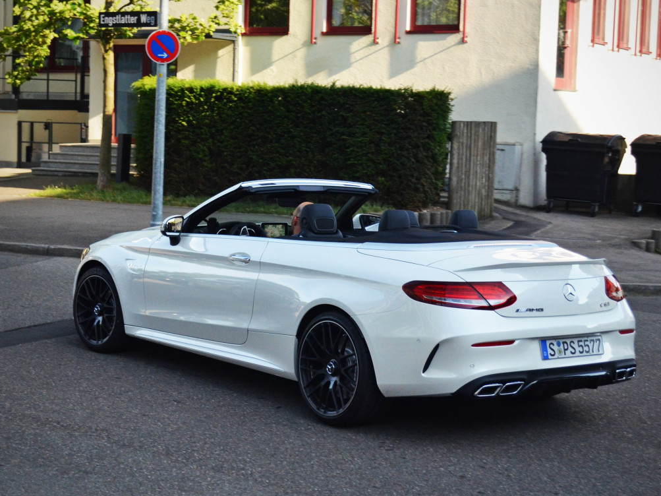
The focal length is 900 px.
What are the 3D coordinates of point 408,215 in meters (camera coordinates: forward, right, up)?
(6.13, 0.53, 0.22)

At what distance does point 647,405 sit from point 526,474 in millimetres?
1765

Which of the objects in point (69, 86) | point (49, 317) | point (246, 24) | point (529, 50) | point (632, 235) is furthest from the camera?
point (69, 86)

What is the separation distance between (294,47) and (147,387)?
17329mm

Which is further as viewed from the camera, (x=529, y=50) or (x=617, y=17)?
(x=617, y=17)

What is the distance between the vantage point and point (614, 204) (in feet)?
62.8

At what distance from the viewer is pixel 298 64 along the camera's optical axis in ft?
73.4

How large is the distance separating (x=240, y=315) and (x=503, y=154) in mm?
14709

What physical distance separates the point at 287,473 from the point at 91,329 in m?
3.25

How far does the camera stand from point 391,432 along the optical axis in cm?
518

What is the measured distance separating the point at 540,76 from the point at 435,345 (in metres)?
15.9

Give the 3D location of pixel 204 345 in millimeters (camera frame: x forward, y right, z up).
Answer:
(6201, -862, -670)

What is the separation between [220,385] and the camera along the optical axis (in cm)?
623

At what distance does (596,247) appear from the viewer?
14.4 meters

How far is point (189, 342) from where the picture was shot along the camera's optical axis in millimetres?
6341

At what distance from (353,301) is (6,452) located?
1981mm

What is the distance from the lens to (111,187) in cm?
1967

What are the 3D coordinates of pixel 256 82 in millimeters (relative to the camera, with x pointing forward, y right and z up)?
(19676, -1619, 3607)

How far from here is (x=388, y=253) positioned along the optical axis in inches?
202

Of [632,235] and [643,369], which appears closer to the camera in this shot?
[643,369]

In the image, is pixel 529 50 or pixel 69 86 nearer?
pixel 529 50

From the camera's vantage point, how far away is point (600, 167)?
18.1 m

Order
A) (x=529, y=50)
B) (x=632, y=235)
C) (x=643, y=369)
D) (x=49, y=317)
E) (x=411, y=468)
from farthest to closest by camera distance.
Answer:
(x=529, y=50)
(x=632, y=235)
(x=49, y=317)
(x=643, y=369)
(x=411, y=468)
